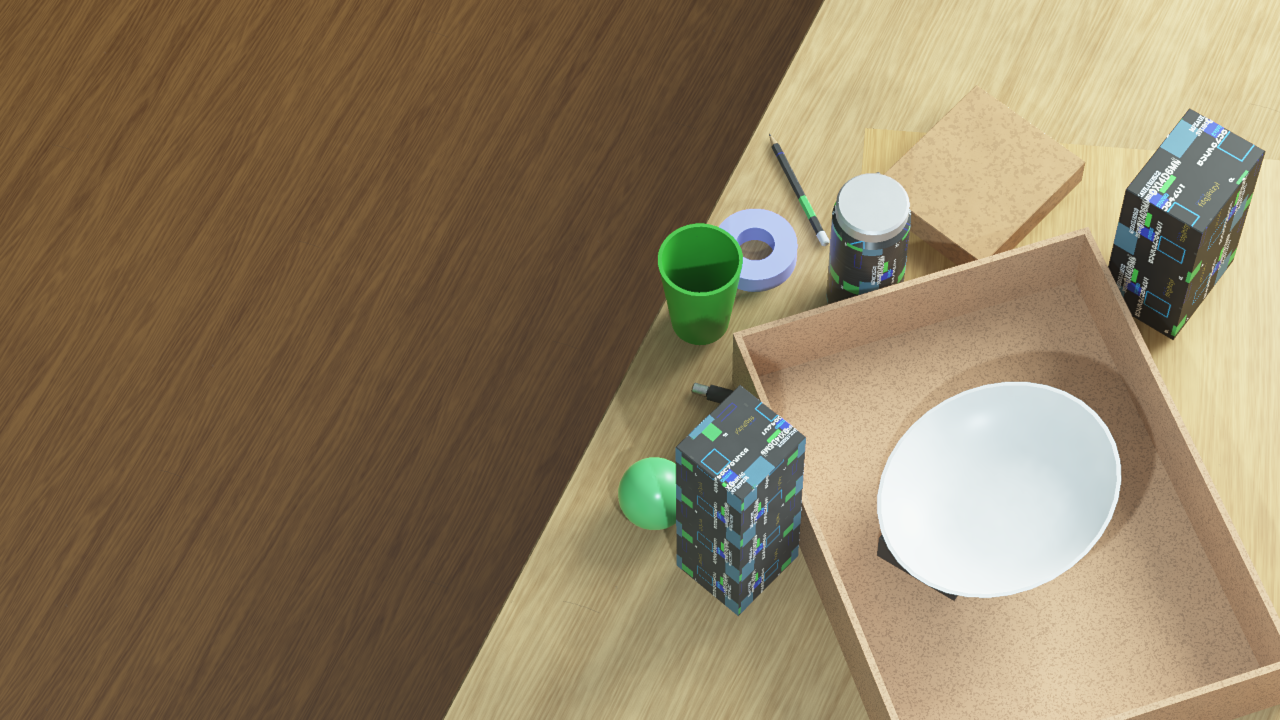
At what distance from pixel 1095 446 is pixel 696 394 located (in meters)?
0.33

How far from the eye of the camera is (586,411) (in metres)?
3.26

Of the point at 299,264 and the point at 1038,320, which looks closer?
the point at 1038,320

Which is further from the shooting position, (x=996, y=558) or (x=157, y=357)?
(x=157, y=357)

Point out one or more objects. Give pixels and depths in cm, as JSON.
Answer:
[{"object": "cup", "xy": [700, 280], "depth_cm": 243.8}, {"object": "box", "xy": [739, 499], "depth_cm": 214.8}]

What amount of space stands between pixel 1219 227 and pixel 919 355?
26.1cm

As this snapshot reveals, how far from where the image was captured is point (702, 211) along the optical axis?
11.103 ft

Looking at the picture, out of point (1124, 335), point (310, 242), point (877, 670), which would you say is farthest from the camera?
point (310, 242)

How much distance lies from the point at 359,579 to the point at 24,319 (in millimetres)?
502

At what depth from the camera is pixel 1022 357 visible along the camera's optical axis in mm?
2423

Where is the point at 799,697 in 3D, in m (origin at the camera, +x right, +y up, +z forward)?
(0.121, -0.256, 2.282)

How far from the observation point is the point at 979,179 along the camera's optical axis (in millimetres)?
2477

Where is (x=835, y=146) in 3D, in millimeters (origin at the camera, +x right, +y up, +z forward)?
(164, 180, 2531)

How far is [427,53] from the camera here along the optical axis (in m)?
3.50

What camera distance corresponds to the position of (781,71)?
11.411 ft

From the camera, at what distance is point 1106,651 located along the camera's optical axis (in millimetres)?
2293

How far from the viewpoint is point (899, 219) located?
91.43 inches

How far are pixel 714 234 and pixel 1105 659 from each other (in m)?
0.45
